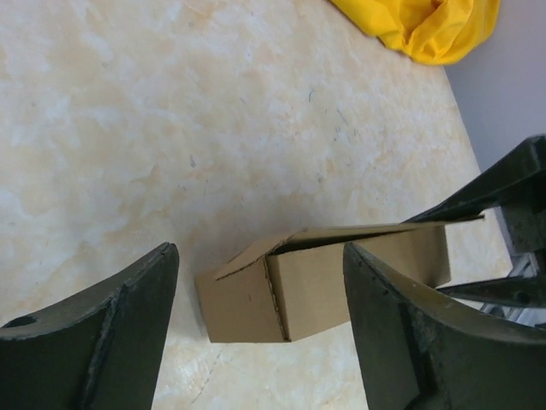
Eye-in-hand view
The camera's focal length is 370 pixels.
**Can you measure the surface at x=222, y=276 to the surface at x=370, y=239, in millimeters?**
102

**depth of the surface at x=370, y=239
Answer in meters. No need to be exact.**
0.25

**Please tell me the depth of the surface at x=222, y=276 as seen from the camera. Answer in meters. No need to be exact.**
0.24

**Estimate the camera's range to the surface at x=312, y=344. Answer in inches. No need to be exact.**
14

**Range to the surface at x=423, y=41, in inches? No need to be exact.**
23

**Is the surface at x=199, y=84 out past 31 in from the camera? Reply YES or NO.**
NO

